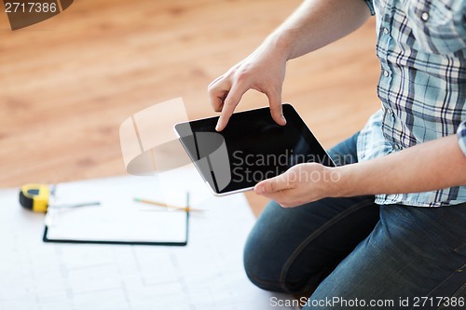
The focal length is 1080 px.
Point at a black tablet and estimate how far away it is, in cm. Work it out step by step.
Pixel: (249, 149)
Opposite edges: (187, 153), (320, 143)
Size in pixels = sqrt((320 - 187)^2 + (153 - 143)^2) = 133 px
True size ≈ 25.3 cm
Depth = focal length * true size / size in pixels = 1080 * 25.3 / 133 = 205.4 cm
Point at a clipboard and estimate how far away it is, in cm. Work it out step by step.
Pixel: (116, 213)
Opposite edges: (48, 211), (188, 217)
Size in pixels = sqrt((188 - 48)^2 + (217 - 211)^2) = 140 px
True size ≈ 31.3 cm
Depth = focal length * true size / size in pixels = 1080 * 31.3 / 140 = 241.5 cm
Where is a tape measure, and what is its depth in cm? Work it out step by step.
Pixel: (34, 197)
Opposite edges: (20, 193), (47, 201)
Size in pixels = sqrt((47 - 20)^2 + (201 - 193)^2) = 28 px
True size ≈ 6.5 cm
Depth = focal length * true size / size in pixels = 1080 * 6.5 / 28 = 250.7 cm
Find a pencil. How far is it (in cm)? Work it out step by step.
Pixel: (167, 206)
Opposite edges: (134, 199), (201, 210)
Size in pixels = sqrt((201 - 134)^2 + (210 - 199)^2) = 68 px
True size ≈ 15.5 cm
Depth = focal length * true size / size in pixels = 1080 * 15.5 / 68 = 246.2 cm
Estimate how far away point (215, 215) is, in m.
2.452
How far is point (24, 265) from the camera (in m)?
2.289
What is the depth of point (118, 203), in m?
2.456
